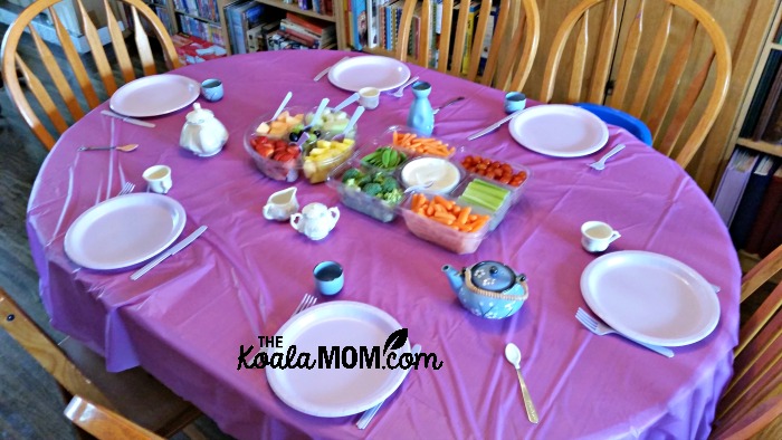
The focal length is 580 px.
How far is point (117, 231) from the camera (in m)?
1.217
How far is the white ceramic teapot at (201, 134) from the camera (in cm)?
140.6
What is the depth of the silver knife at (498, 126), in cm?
149.9
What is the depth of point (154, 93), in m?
1.667
